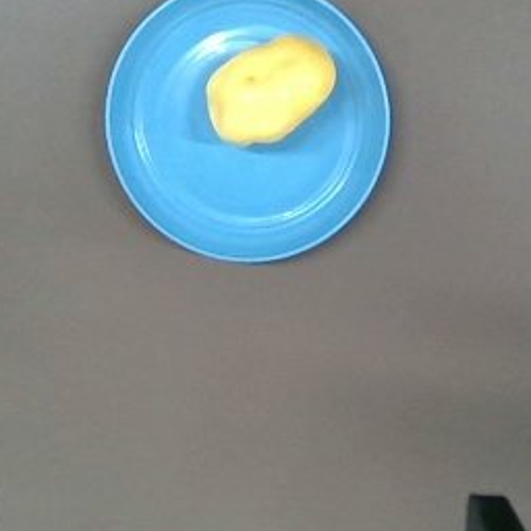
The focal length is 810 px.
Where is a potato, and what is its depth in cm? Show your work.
Location: (270, 92)
Endpoints: (210, 121), (333, 60)
Apparent span = √((333 - 210)² + (121 - 60)²) = 137 px
Real span ≈ 9.1 cm
Distance from the camera = focal length · real span / apparent span = 810 · 9.1 / 137 = 53.8 cm
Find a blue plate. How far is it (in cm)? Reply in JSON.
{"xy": [164, 193], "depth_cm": 58.1}
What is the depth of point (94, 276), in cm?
60.2
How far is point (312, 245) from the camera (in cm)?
57.6
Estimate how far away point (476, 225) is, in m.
0.597
